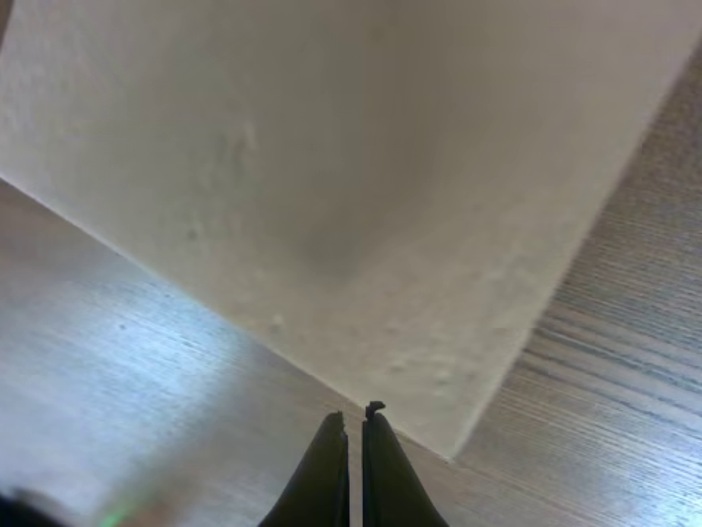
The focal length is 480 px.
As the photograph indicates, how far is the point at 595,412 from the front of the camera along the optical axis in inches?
8.97

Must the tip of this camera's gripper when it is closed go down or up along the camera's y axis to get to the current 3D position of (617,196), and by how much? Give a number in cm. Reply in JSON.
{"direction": "up", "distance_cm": 6.3}

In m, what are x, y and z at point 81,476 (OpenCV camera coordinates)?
(-0.231, 0.182, 0.407)

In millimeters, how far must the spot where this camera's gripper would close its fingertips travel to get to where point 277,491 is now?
262

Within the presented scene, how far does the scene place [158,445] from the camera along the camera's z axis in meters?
0.359

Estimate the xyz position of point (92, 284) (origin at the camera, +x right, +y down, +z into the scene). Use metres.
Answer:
(-0.188, 0.015, 0.347)

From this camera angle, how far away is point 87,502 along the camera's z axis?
0.413 m

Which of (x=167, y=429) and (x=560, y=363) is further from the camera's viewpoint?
(x=167, y=429)

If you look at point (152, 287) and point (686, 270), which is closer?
point (686, 270)

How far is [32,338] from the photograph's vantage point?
390 mm

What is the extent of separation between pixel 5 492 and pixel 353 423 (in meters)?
0.402

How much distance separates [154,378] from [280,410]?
0.105m

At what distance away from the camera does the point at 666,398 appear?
214mm

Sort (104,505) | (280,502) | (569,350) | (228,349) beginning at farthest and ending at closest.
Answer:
1. (104,505)
2. (228,349)
3. (569,350)
4. (280,502)

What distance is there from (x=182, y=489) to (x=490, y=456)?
0.238m

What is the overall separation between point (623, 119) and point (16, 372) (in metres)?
0.481

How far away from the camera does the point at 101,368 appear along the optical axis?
0.364 m

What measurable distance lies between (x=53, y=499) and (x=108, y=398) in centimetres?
15.2

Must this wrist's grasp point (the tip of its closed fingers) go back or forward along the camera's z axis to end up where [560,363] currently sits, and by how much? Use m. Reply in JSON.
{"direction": "forward", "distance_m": 0.134}

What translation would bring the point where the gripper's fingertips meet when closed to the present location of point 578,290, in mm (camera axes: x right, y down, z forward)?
(105, -22, 124)

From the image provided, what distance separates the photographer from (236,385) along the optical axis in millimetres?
315

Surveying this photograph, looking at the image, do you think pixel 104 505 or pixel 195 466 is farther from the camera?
pixel 104 505

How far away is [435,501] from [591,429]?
0.100 m

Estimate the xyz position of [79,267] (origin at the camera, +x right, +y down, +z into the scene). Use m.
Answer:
(-0.199, 0.003, 0.349)

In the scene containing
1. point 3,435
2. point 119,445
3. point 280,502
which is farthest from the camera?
point 3,435

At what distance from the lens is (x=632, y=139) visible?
0.197 metres

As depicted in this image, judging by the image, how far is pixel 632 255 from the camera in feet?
0.678
